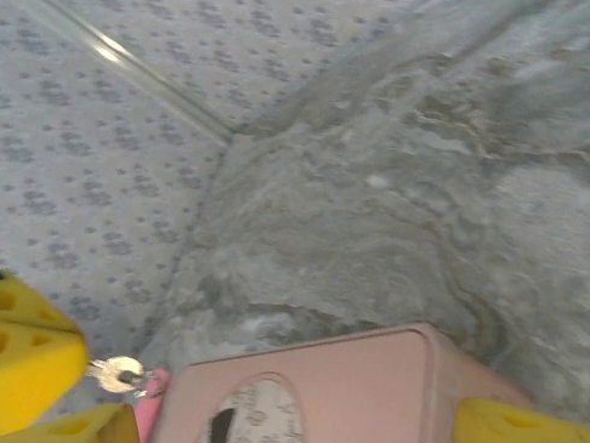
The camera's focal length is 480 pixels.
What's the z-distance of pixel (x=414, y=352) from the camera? approximately 20.1 centimeters
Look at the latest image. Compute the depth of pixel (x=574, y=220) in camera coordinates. approximately 27.0 centimeters
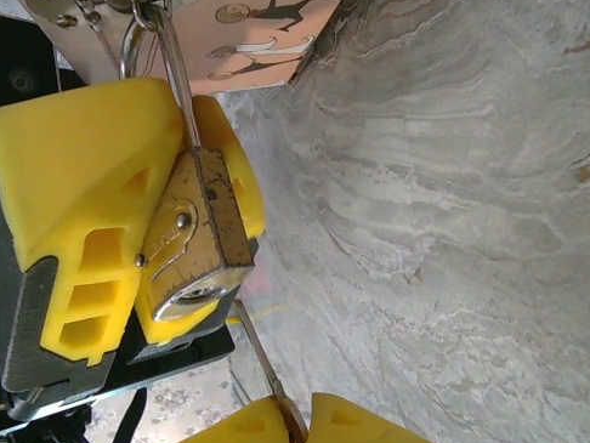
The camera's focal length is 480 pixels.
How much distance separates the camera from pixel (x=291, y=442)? approximately 7.1 centimeters
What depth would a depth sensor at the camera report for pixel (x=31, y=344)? approximately 8.5 centimeters
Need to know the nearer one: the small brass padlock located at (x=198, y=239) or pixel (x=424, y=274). the small brass padlock located at (x=198, y=239)
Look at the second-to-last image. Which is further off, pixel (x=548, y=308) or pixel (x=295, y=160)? pixel (x=295, y=160)
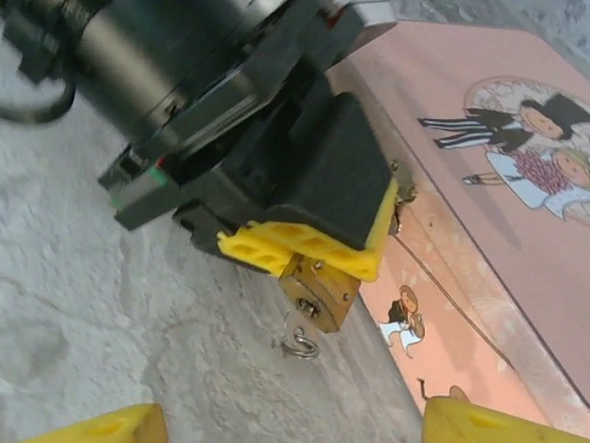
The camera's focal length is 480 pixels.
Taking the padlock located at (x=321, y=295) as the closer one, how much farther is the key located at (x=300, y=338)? approximately 6.8 centimeters
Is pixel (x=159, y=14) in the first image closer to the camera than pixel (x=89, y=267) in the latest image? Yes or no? no
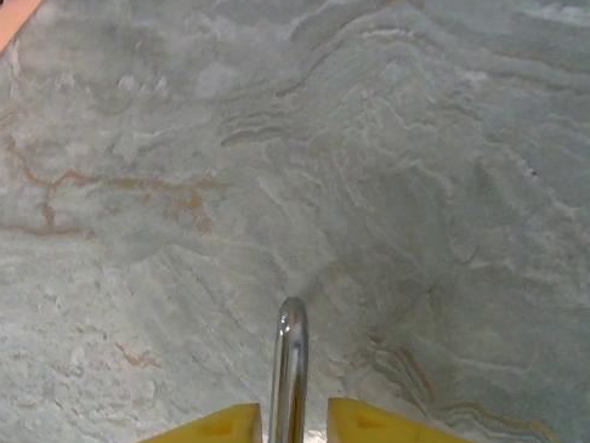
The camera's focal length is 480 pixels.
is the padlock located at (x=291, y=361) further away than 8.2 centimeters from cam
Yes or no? yes
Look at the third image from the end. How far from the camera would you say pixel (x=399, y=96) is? approximately 14.0 centimeters
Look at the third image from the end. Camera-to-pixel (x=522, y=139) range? approximately 9.8 centimeters
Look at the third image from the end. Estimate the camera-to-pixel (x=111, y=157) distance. approximately 7.6 centimeters
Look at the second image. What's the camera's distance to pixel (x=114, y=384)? approximately 11.8 centimeters
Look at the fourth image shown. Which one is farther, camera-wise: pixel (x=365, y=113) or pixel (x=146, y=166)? pixel (x=146, y=166)
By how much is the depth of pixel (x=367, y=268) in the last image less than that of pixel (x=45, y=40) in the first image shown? 64.1 centimeters
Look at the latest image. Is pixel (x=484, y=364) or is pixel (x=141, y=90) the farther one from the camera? pixel (x=141, y=90)
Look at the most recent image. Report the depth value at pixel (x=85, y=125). approximately 13.9 centimeters
